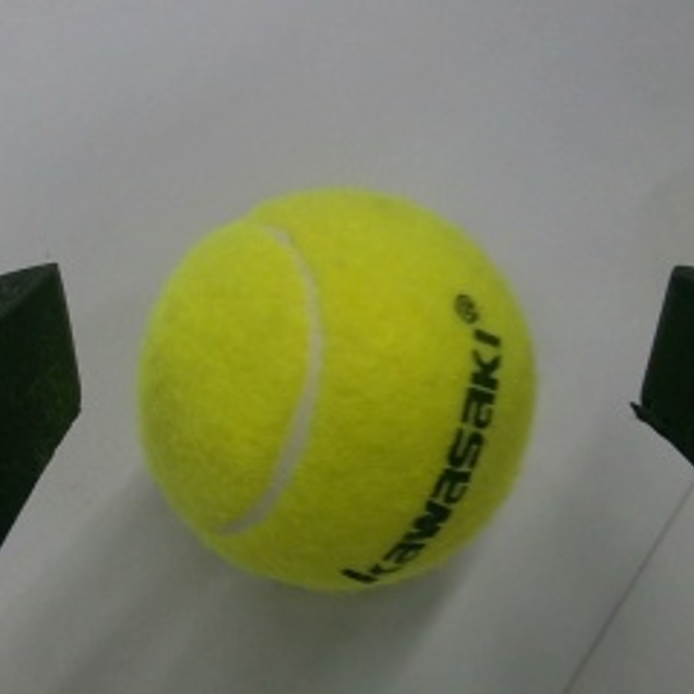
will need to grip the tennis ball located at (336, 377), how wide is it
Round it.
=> About 6 centimeters.
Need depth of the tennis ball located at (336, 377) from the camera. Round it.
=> Looks like 8 centimeters.
